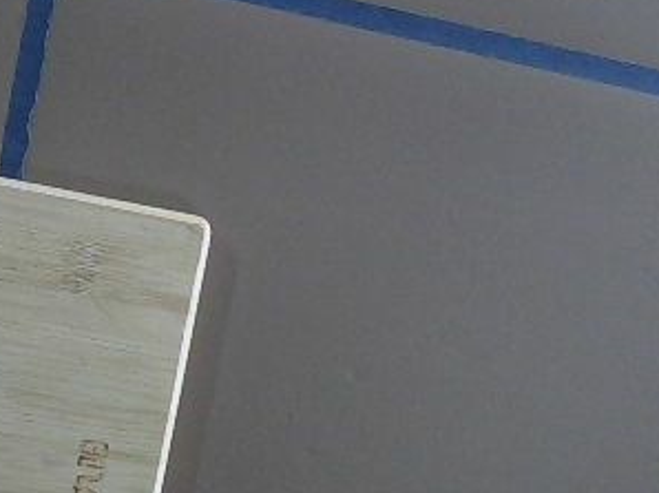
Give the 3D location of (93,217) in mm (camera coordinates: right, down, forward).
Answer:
(-85, -10, 370)

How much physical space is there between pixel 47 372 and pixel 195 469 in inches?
2.66

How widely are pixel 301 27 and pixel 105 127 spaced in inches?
3.23

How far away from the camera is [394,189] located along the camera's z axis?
1.297 ft

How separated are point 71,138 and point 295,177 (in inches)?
3.30

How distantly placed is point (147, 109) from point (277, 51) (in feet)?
0.174

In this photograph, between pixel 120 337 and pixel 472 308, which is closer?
pixel 120 337

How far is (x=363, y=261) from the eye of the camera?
0.395 metres

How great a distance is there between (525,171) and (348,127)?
2.83 inches

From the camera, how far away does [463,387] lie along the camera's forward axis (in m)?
0.406

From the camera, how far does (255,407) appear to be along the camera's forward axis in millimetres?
392

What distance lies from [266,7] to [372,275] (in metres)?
0.108

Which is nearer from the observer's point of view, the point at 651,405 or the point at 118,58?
the point at 118,58

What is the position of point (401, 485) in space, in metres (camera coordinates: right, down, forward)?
(0.028, 0.094, 0.404)

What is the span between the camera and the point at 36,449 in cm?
37.2

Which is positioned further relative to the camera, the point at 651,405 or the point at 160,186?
the point at 651,405

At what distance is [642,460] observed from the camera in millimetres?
421

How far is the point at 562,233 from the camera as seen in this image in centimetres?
40.8

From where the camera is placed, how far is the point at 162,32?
377 millimetres

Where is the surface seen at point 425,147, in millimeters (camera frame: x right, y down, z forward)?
(37, -38, 396)

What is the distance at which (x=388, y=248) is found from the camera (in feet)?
1.302
